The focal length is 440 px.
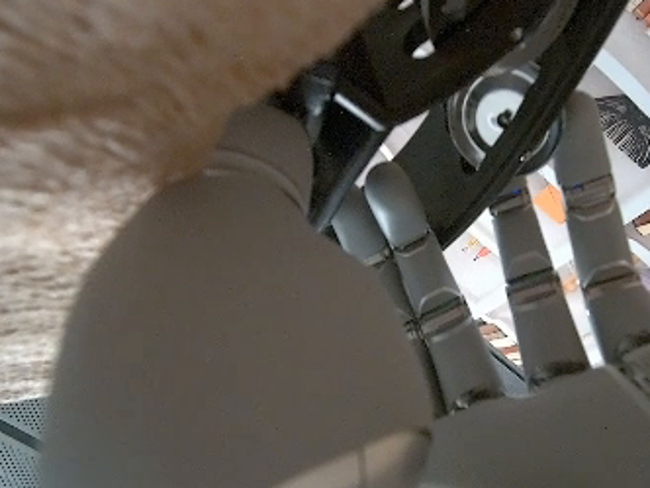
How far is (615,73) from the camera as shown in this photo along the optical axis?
0.444 metres

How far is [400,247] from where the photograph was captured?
0.426ft

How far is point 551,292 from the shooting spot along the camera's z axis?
0.112 m

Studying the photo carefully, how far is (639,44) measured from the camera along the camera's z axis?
0.417m

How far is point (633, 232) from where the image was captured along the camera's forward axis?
0.536m
